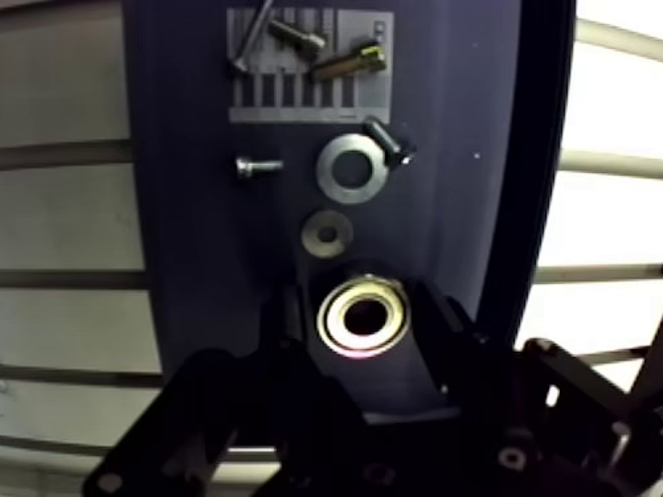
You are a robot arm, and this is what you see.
[INFO] d(the bearing located at (331, 317), the black parts tray located at (191, 198)) (cm): 6
[INFO] depth of the bearing located at (331, 317) (cm): 18
[INFO] the black parts tray located at (191, 198) z distance from camera (cm): 16
[INFO] viewer distance to point (200, 188) (cm): 16
